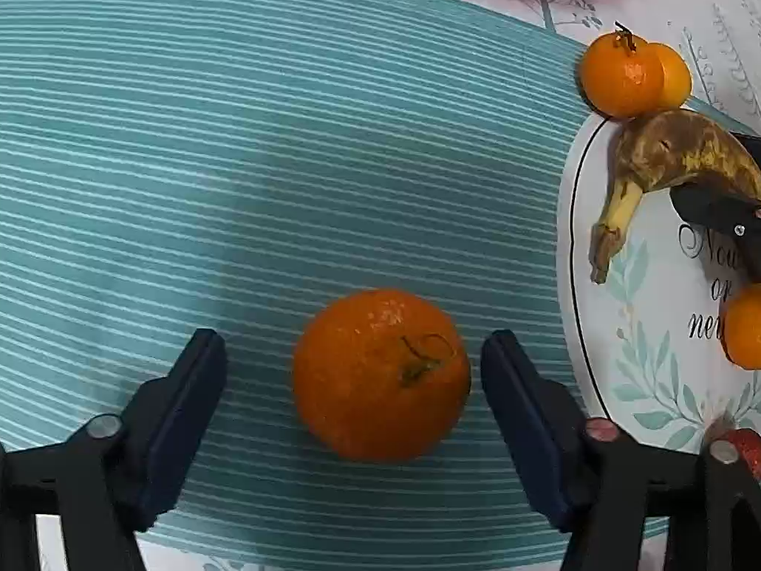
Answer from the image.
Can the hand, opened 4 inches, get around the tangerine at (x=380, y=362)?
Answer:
Yes.
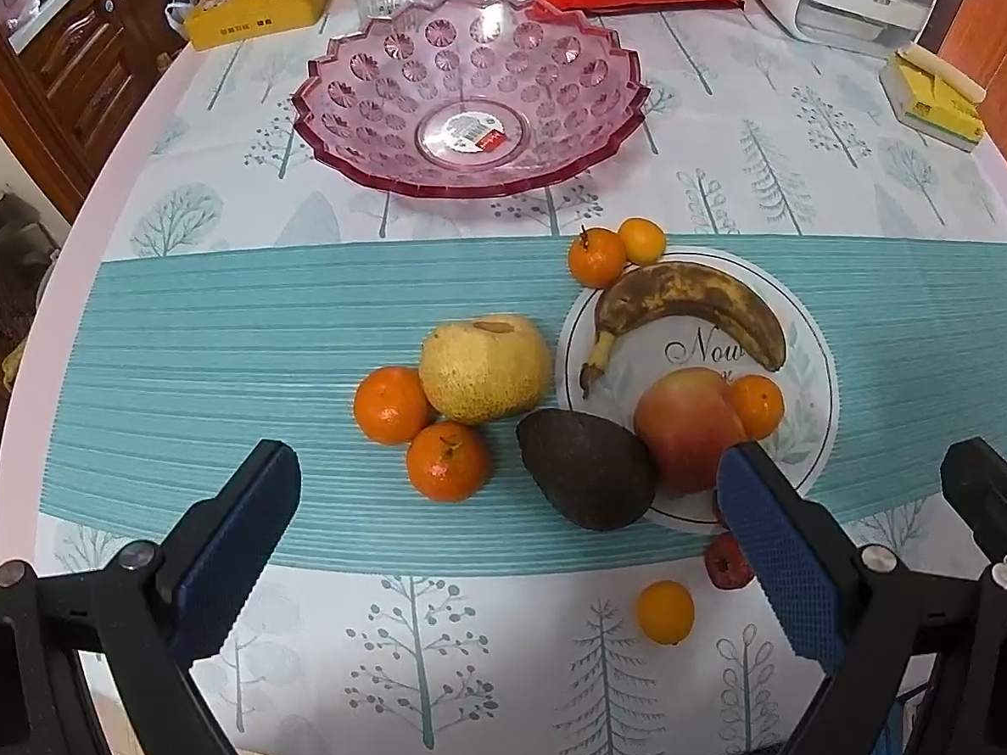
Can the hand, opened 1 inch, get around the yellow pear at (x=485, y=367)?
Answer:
No.
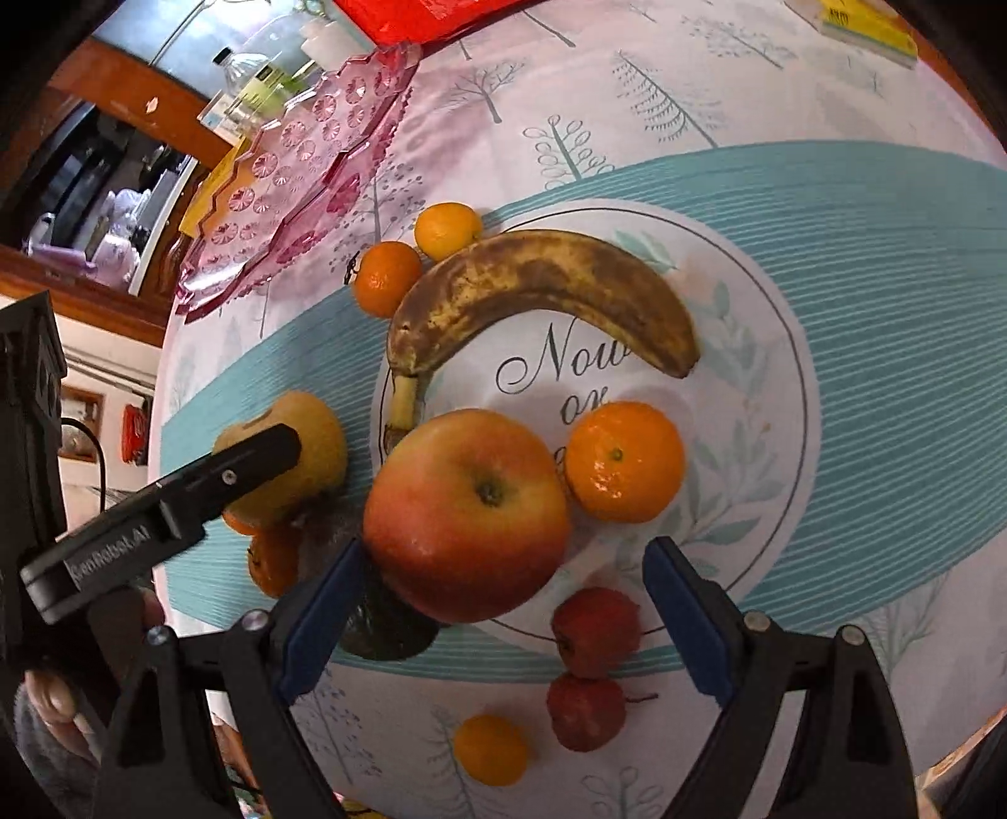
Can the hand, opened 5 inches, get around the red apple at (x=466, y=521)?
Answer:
Yes.
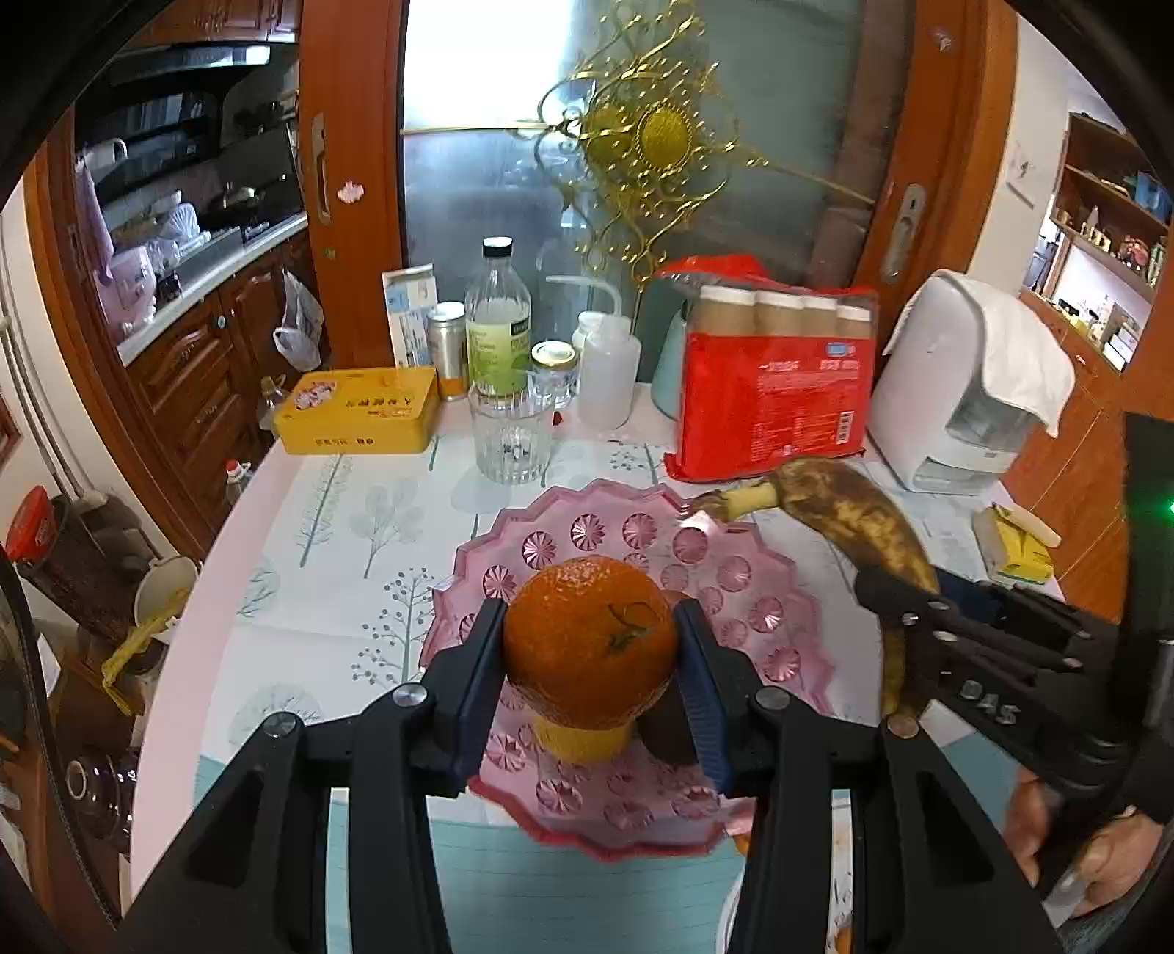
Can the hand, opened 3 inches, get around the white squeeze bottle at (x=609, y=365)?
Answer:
Yes.
